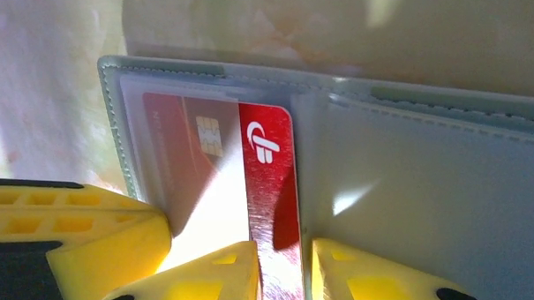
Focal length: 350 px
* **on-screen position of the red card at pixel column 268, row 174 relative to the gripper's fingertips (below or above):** above
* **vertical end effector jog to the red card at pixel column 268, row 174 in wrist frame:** up: 2.3 centimetres
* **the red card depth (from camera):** 8.7 centimetres
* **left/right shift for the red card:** left: 0.4 centimetres
